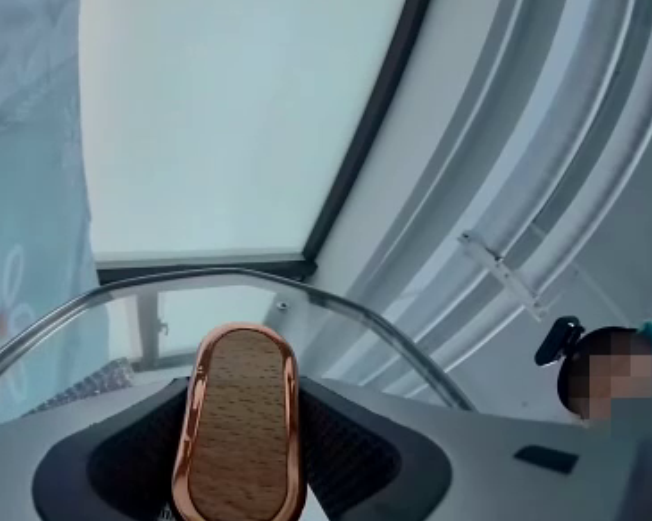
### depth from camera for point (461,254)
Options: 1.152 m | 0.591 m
1.152 m

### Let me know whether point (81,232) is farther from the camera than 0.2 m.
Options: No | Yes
Yes

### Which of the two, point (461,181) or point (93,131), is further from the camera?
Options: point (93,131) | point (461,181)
point (461,181)

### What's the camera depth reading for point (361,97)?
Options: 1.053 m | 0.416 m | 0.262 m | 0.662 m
1.053 m

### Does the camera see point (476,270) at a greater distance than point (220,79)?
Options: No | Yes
Yes

